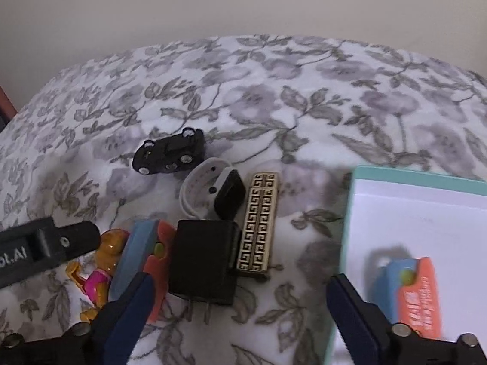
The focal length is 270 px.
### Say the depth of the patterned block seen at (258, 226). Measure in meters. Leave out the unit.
0.177

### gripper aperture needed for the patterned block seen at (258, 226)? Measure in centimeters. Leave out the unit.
2.1

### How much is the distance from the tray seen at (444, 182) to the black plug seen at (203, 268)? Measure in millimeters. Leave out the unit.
180

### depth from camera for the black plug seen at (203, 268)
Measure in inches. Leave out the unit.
6.1

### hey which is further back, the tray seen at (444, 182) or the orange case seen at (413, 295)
tray

